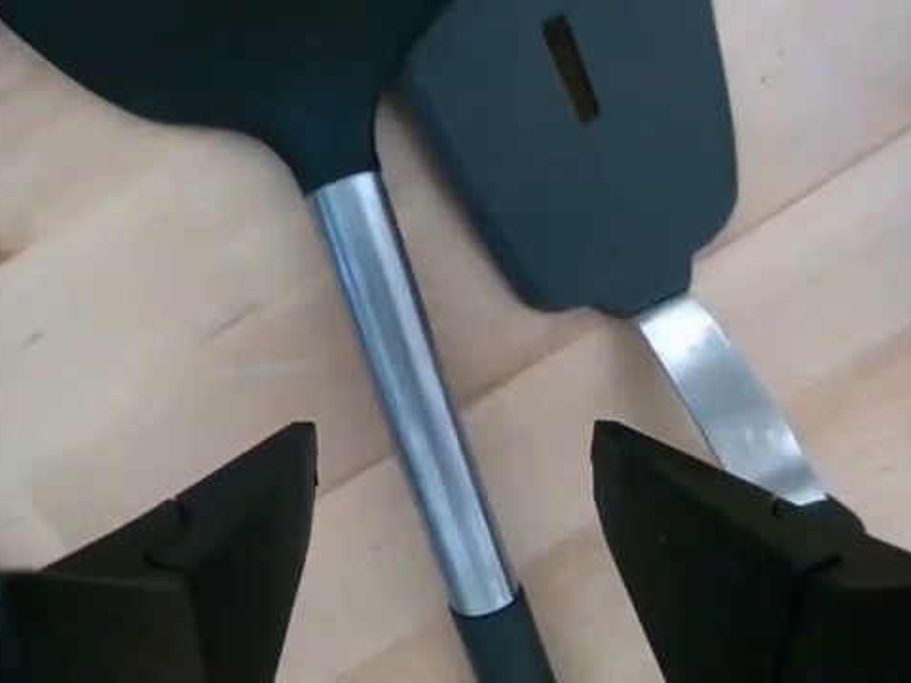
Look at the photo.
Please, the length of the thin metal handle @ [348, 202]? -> Around 0.116 meters, longest side.
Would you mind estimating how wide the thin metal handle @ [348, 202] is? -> 0.016 meters wide.
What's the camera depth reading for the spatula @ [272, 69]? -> 0.146 meters or so.
